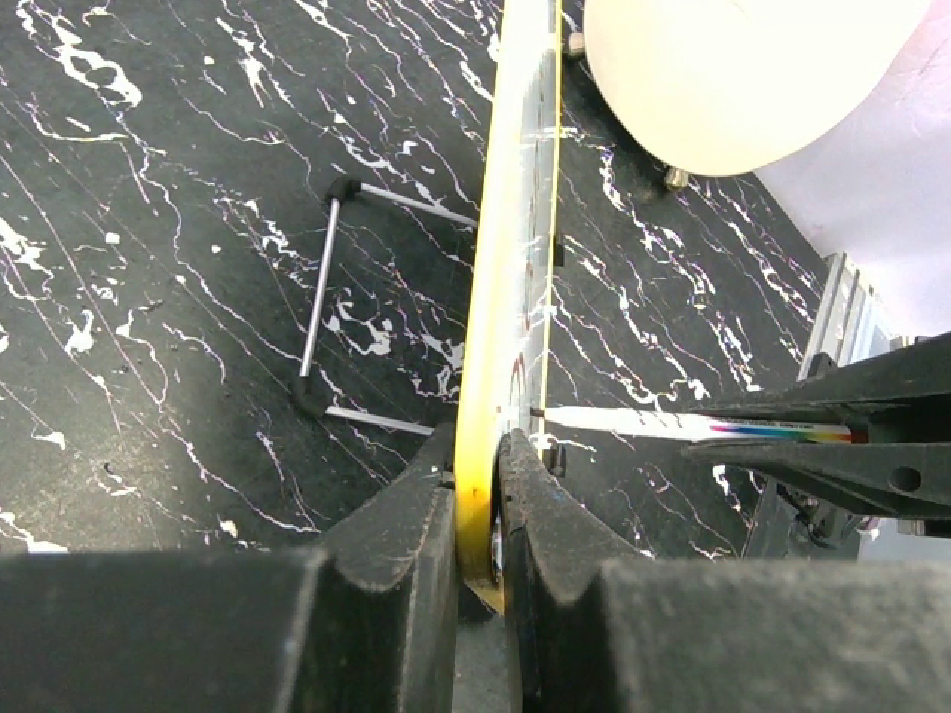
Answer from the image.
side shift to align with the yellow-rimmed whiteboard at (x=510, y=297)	right: 0.7 centimetres
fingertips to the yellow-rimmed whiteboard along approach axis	1.1 centimetres
